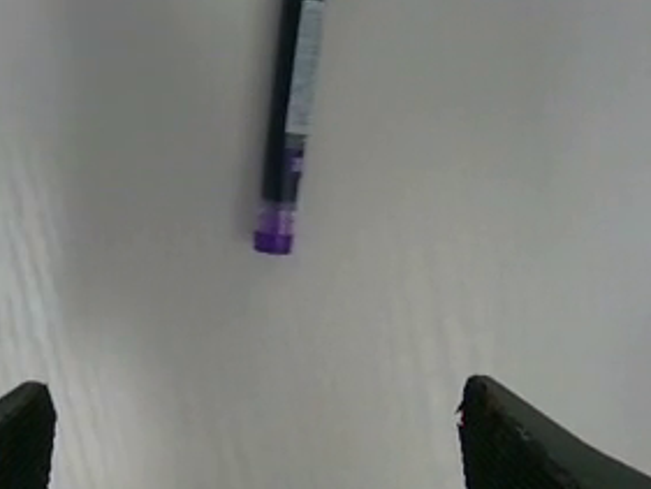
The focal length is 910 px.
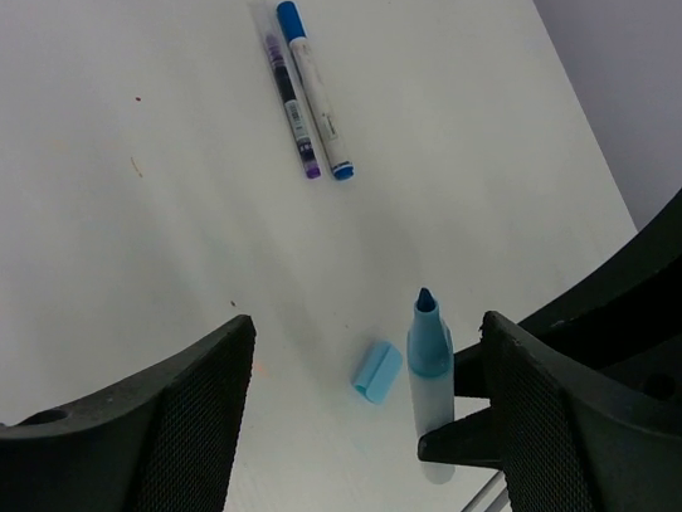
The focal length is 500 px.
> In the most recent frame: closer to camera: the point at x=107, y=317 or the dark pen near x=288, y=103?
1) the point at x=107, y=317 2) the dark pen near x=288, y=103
1)
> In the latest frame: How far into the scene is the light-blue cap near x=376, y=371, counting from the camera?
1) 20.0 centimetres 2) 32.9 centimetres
2)
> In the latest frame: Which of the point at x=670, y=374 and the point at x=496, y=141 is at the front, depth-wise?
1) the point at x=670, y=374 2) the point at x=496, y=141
1)
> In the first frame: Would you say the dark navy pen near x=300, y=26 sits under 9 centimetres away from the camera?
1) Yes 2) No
2)
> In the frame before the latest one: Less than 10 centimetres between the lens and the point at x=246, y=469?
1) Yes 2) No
2)
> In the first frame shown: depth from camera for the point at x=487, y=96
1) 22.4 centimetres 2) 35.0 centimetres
1)
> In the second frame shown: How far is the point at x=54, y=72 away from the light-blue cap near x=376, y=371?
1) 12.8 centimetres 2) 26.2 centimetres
2)
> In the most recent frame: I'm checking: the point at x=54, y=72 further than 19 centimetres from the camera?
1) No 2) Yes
2)
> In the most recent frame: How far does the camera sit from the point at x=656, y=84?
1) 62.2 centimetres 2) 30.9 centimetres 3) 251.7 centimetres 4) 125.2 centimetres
1)
